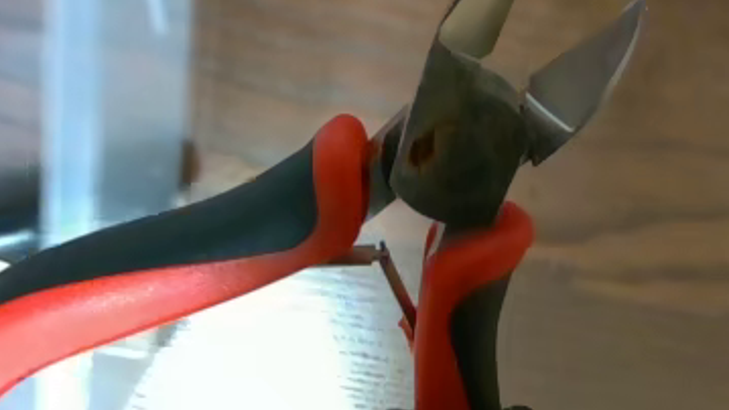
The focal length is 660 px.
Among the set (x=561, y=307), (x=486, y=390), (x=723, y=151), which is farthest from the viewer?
(x=561, y=307)

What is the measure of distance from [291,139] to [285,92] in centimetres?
1.6

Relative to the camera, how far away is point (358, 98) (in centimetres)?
23.0

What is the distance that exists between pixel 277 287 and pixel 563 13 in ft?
0.47

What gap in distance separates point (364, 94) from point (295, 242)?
154 mm

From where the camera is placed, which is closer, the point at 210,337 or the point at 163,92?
the point at 163,92

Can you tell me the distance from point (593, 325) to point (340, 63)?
0.14m

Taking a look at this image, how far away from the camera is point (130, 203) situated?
0.25m

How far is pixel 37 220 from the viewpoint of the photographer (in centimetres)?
23.6

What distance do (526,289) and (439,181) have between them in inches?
6.93

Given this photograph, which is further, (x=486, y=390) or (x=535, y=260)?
(x=535, y=260)

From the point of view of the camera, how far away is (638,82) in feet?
0.71

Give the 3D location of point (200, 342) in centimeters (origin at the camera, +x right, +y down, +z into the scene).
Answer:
(-6.3, 5.3, 26.4)

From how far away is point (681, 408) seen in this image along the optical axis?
0.25 m

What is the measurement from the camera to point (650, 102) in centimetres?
21.9

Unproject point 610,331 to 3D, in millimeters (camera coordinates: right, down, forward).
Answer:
(95, 49, 245)

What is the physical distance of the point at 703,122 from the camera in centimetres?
21.9

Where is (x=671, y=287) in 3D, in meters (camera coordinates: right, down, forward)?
(0.116, 0.031, 0.237)

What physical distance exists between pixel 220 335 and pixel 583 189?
0.488 ft

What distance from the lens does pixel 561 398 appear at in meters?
0.26

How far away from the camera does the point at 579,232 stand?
0.23 metres

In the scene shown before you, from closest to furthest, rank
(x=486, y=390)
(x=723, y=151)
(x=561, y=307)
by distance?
(x=486, y=390)
(x=723, y=151)
(x=561, y=307)

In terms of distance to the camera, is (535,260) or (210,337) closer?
(535,260)
